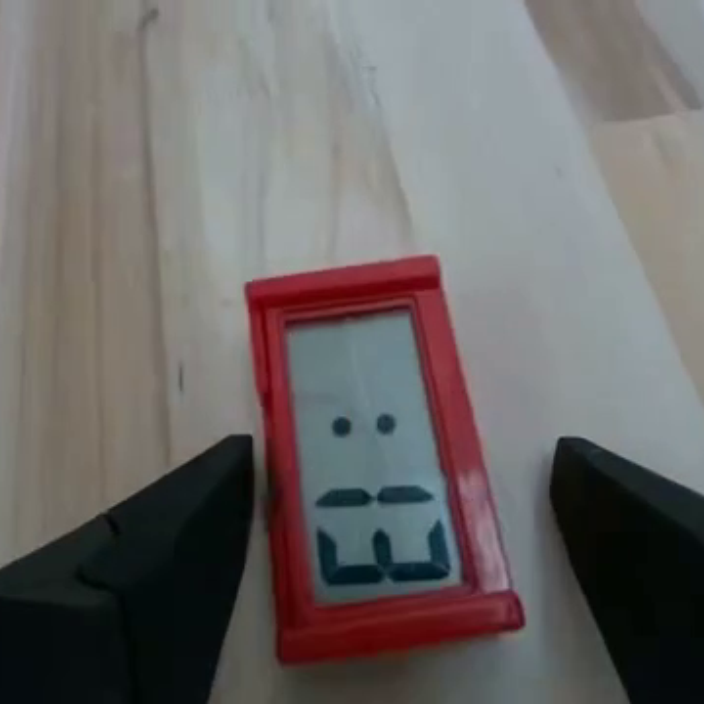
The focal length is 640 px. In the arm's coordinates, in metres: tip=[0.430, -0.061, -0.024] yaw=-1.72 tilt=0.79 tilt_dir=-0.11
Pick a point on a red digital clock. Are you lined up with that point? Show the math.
Red digital clock: pixel (392, 579)
Where the gripper would land if it went straight down: (410, 464)
Gap right in the picture ~ -0.004 m
Gap up in the picture ~ -0.021 m
Picture right, in the arm's axes = (cos(yaw), sin(yaw)) = (cos(-1.72), sin(-1.72)) = (-0.149, -0.989)
Picture up, in the arm's axes = (-sin(yaw), cos(yaw)) = (0.989, -0.149)
Move = gap right * picture right + gap up * picture up = -0.004 * (-0.149, -0.989) + (-0.021) * (0.989, -0.149) = (-0.020, 0.007) m
Goal = tip + move = (0.430, -0.061) + (-0.020, 0.007) = (0.410, -0.054) m
Distance to move = sqrt((-0.020)**2 + 0.007**2) = 0.021 m
Lined up (within 0.02 m)? 0.021 >= 0.02, so no
